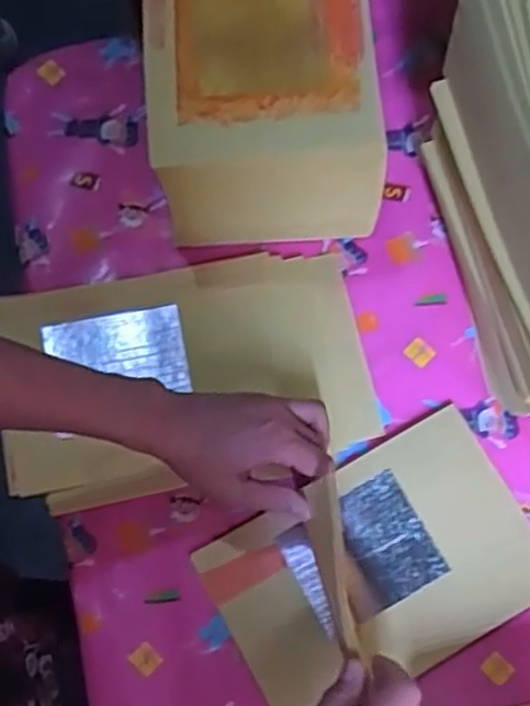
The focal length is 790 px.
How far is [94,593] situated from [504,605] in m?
0.305

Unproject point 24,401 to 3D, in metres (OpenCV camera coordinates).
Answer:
(-0.132, 0.030, 0.458)

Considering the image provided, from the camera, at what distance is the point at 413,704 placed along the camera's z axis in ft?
1.456

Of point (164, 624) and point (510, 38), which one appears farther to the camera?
point (164, 624)

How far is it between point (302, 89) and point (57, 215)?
23.9 cm

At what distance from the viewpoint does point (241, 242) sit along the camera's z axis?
0.659 metres

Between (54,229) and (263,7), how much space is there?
24.2cm

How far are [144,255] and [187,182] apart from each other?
0.357 feet

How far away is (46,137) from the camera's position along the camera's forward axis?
0.716m

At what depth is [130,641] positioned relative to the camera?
576 millimetres

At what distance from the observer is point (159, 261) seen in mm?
674

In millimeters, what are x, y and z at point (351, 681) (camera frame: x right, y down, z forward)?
(53, 200, 458)

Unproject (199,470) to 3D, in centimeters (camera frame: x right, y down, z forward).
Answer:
(-4.2, 7.9, 51.9)

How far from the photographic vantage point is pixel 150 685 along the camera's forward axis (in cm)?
56.3

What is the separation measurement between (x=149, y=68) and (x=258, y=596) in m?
0.383

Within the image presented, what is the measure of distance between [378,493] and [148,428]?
191mm

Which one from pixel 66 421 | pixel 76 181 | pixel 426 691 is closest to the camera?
pixel 66 421

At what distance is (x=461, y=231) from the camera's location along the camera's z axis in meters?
0.617

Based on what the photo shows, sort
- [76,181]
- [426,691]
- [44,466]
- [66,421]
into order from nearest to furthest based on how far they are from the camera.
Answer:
[66,421] < [426,691] < [44,466] < [76,181]

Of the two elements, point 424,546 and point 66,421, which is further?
point 424,546

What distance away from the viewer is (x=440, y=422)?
23.56 inches

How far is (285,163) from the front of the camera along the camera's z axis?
0.576 meters

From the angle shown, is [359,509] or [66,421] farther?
[359,509]
